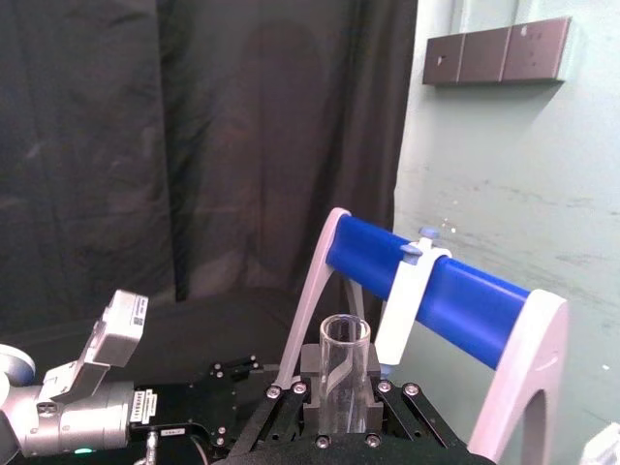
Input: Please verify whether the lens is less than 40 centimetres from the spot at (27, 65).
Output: Nope
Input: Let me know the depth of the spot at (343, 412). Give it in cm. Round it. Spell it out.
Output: Fourteen centimetres
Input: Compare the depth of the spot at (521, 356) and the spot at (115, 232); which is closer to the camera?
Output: The spot at (521, 356)
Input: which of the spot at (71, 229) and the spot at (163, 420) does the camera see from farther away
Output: The spot at (71, 229)
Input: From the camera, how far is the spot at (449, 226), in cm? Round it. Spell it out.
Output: Eighty-two centimetres
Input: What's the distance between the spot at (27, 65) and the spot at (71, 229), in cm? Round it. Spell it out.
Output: Twenty-six centimetres
